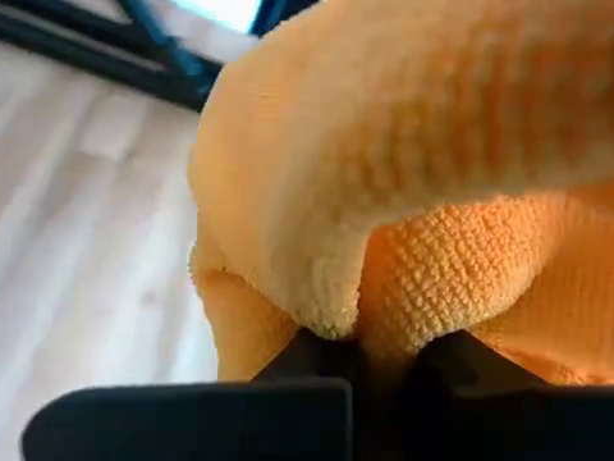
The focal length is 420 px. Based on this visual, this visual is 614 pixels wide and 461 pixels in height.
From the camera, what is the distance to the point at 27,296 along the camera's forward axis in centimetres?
28.6

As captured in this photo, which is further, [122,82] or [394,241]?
[122,82]

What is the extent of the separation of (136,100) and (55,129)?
0.266ft

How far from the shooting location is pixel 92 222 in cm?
33.1

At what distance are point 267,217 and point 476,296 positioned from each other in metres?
0.042

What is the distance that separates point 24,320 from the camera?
0.277 meters

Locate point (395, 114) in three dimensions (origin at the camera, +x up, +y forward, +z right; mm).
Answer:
(18, 63, 14)

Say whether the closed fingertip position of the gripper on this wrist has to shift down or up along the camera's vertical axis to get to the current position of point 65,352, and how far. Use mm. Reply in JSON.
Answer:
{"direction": "down", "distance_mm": 59}

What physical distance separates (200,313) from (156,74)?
0.843ft

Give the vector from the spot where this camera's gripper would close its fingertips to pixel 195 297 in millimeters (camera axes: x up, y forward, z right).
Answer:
(-33, 220, -105)

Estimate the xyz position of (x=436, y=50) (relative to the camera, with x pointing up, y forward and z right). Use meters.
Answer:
(0.028, 0.062, 0.020)

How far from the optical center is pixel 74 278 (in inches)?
11.93

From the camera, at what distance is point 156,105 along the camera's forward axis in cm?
42.5

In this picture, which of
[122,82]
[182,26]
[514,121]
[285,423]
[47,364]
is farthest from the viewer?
[182,26]

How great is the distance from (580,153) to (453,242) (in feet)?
0.082

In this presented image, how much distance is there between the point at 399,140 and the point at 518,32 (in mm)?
23

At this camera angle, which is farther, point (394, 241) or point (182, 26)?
point (182, 26)

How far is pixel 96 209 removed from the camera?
1.110 ft

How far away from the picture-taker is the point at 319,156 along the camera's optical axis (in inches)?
2.73

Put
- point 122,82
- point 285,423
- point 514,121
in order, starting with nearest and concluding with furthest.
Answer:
point 285,423 → point 514,121 → point 122,82

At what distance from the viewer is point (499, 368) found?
0.061 metres

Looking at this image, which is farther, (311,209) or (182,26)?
(182,26)

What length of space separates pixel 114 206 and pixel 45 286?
80mm

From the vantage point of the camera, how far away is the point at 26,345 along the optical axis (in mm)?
270

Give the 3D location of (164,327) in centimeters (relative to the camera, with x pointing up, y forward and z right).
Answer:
(-7.0, 30.7, -10.2)

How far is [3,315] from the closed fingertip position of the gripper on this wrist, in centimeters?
27.0

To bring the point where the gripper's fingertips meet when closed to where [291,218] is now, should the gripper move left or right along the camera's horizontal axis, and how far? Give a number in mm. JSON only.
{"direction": "left", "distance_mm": 22}
